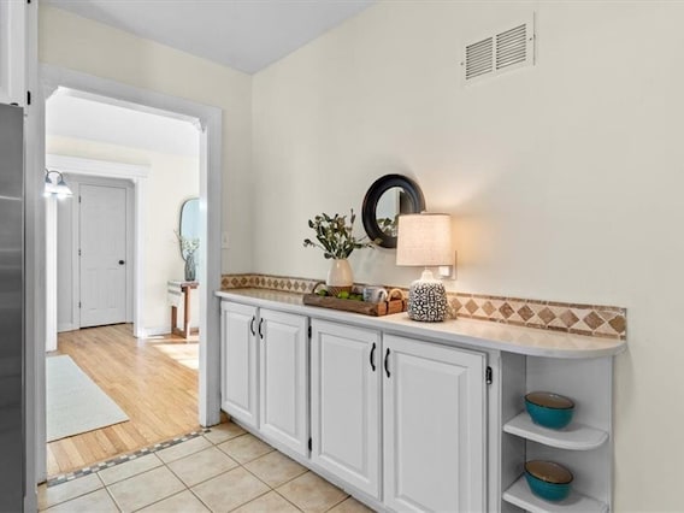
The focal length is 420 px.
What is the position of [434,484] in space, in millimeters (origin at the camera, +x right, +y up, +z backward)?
(369, -917, -1690)

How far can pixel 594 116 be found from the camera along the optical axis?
5.27 feet

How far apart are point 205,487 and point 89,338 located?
4.08m

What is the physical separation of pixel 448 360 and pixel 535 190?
790 millimetres

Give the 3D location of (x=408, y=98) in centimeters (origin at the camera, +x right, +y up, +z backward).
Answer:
(35, 84, -222)

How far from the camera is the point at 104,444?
2589 millimetres

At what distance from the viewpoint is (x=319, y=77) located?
275cm

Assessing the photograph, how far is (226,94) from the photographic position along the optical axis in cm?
311

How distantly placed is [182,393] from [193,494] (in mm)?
1531

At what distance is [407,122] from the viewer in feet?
7.32

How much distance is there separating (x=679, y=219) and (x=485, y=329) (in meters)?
0.74

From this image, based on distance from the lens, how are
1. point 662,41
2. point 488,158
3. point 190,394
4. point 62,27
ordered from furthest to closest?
1. point 190,394
2. point 62,27
3. point 488,158
4. point 662,41

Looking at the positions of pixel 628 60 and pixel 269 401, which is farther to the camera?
pixel 269 401

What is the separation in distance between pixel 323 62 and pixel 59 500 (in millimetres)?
2889

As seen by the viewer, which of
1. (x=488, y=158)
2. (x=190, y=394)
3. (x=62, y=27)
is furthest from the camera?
(x=190, y=394)

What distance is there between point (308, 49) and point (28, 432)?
2776 mm

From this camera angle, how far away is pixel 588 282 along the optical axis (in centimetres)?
162

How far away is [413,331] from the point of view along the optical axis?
5.63 feet

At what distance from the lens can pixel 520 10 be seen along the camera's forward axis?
180 centimetres

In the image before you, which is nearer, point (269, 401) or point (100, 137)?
point (269, 401)

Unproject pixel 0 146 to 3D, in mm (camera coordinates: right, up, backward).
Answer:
(-1335, 431, -1585)

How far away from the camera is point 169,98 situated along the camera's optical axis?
2.77 metres
